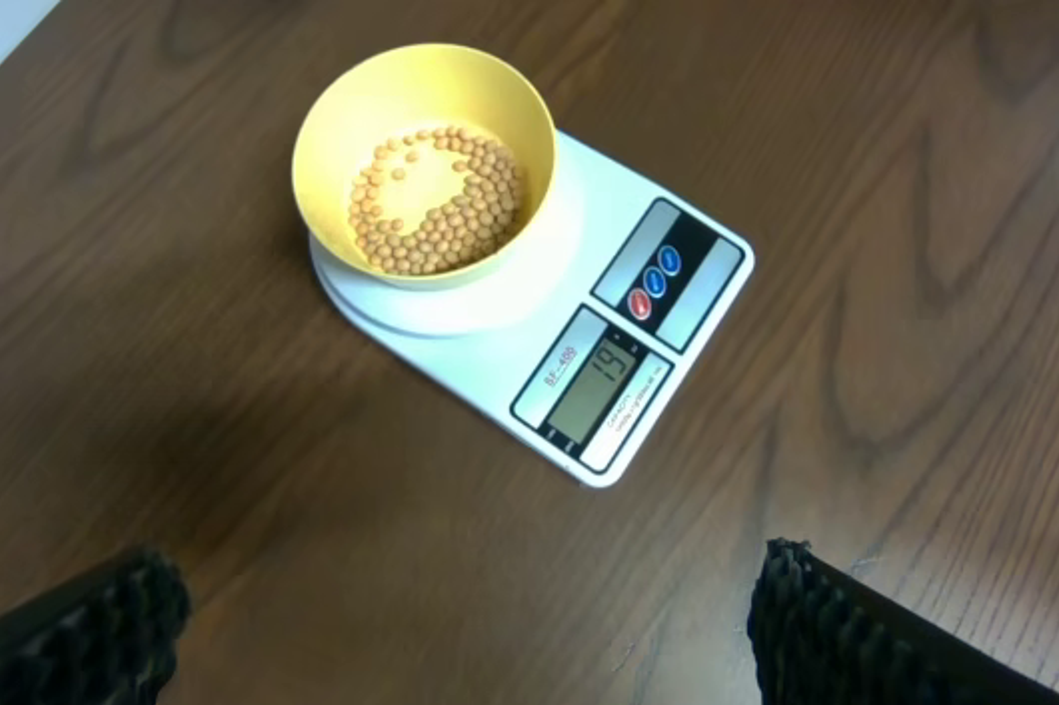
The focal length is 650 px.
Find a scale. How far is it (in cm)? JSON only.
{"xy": [562, 342], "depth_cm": 32.2}
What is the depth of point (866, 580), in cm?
29.8
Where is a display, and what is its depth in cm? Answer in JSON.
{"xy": [608, 370], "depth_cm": 31.9}
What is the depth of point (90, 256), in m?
0.38
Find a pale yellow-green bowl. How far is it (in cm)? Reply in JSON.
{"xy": [424, 86], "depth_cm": 32.0}
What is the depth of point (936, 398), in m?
0.32
